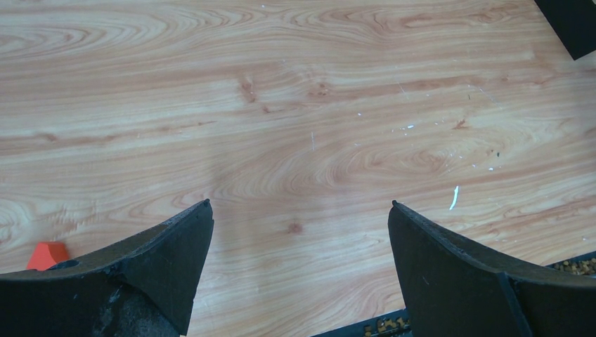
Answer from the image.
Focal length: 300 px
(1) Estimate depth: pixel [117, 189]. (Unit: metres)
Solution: 0.312 m.
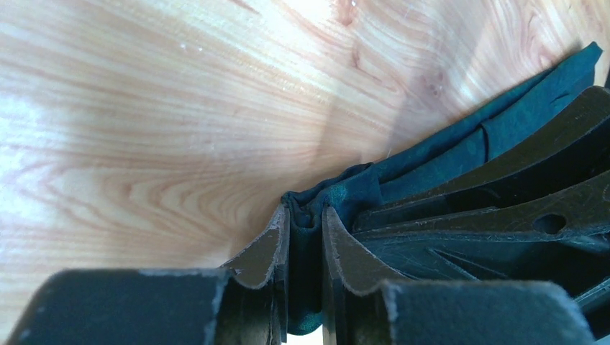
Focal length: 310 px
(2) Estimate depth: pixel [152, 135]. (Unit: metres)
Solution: 0.115 m.
